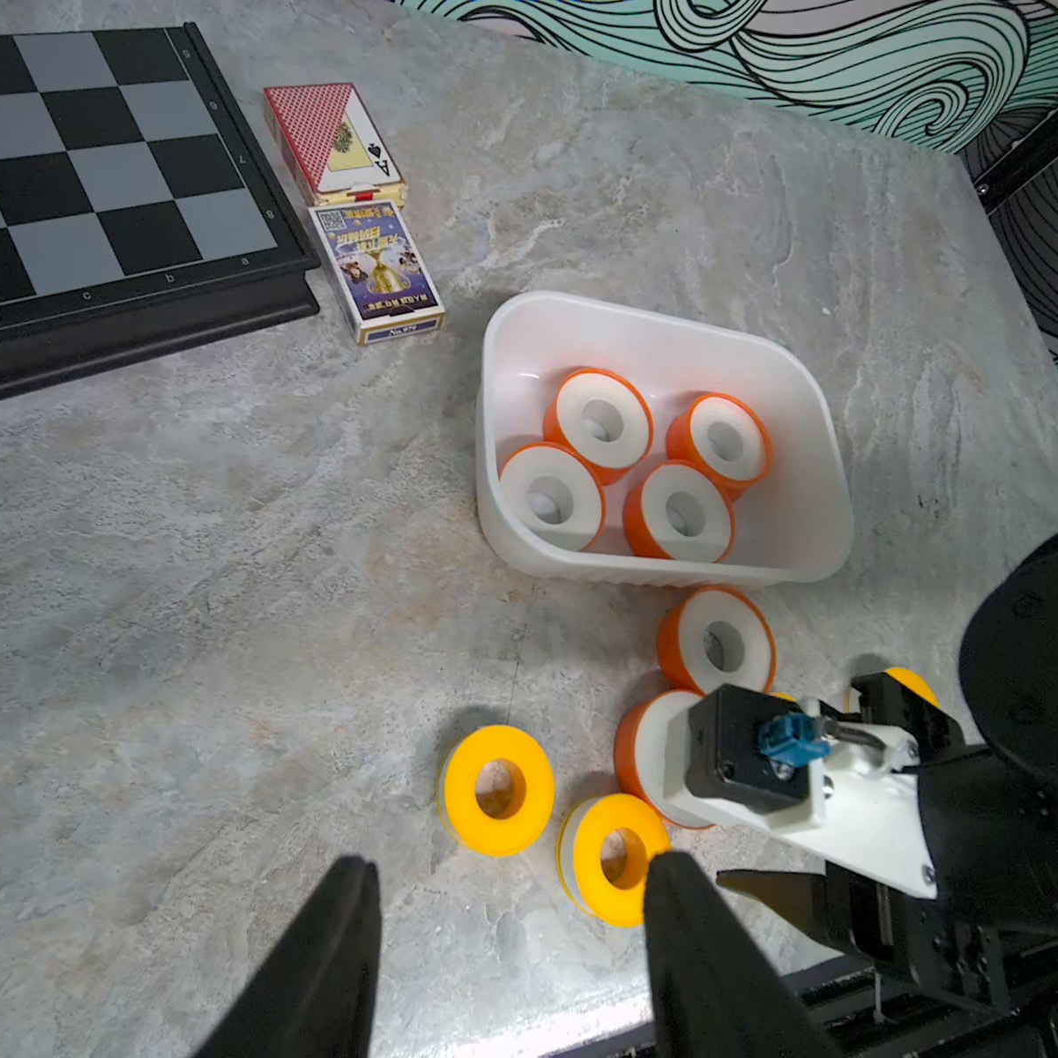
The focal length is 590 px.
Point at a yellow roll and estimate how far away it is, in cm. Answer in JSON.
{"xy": [498, 835], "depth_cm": 30.1}
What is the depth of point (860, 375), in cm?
52.2
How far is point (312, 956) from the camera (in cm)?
7.0
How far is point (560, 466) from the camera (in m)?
0.37
